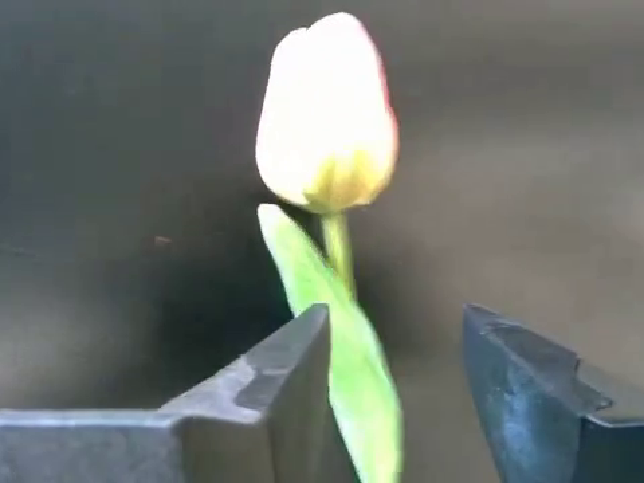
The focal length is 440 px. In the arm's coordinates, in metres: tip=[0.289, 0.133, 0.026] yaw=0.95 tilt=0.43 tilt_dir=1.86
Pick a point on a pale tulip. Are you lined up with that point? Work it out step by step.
Pale tulip: pixel (326, 114)
Going straight down, the gripper lands at: (360, 301)
Gap right in the image ≈ -0.015 m
Gap up in the image ≈ 0.054 m
Image right, in the arm's axes = (cos(yaw), sin(yaw)) = (cos(0.95), sin(0.95)) = (0.582, 0.813)
Image up, in the arm's axes = (-sin(yaw), cos(yaw)) = (-0.813, 0.582)
Move = gap right * image right + gap up * image up = -0.015 * (0.582, 0.813) + 0.054 * (-0.813, 0.582) = (-0.053, 0.019) m
Target = tip + move = (0.289, 0.133) + (-0.053, 0.019) = (0.236, 0.152) m
Length of the move = sqrt((-0.053)^2 + 0.019^2) = 0.056 m
Lined up (within 0.02 m)? 0.056 >= 0.02, so no
